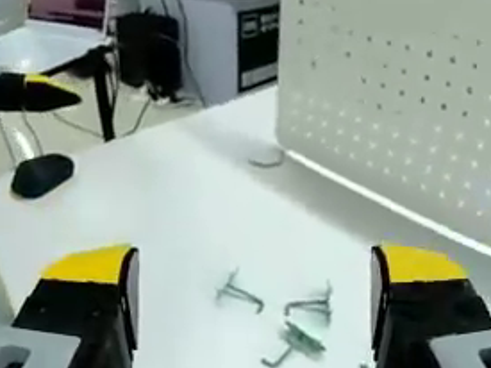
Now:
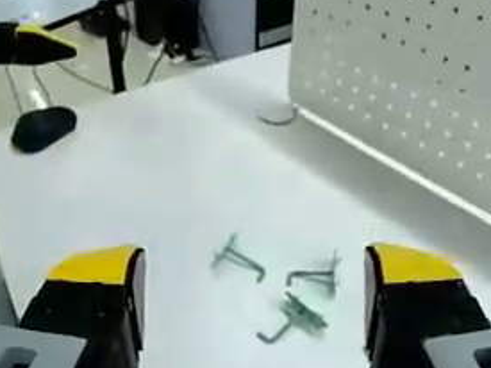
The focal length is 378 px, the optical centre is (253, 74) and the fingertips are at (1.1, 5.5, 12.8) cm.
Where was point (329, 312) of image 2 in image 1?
[326, 337]
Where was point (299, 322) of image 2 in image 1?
[298, 347]
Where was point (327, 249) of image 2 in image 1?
[321, 280]
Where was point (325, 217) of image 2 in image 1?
[318, 251]
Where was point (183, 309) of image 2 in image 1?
[190, 340]
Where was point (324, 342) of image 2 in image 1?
[322, 363]
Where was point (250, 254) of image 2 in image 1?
[249, 289]
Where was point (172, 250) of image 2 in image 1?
[175, 285]
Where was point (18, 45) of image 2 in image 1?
[28, 94]
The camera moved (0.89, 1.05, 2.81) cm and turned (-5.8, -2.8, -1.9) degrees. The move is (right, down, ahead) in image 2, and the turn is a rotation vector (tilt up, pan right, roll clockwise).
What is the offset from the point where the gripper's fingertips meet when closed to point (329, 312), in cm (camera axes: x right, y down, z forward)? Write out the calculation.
Same point in image 1: (326, 337)
Lens distortion: too large to triangulate
Depth by eye ≈ 25.7 cm
Right of the camera ≈ 6.1 cm
Down from the camera ≈ 19.2 cm
Offset = (right, down, depth) − fingertips = (6.1, 19.2, 25.7) − (1.1, 5.5, 12.8) = (5.0, 13.7, 12.9) cm
Between the fingers? no
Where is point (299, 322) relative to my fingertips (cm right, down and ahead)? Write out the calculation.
Same point in image 1: (298, 347)
Lens distortion: too large to triangulate
Depth by eye ≈ 24.8 cm
Right of the camera ≈ 3.5 cm
Down from the camera ≈ 19.4 cm
Offset = (right, down, depth) − fingertips = (3.5, 19.4, 24.8) − (1.1, 5.5, 12.8) = (2.4, 13.9, 12.0) cm
Between the fingers? no
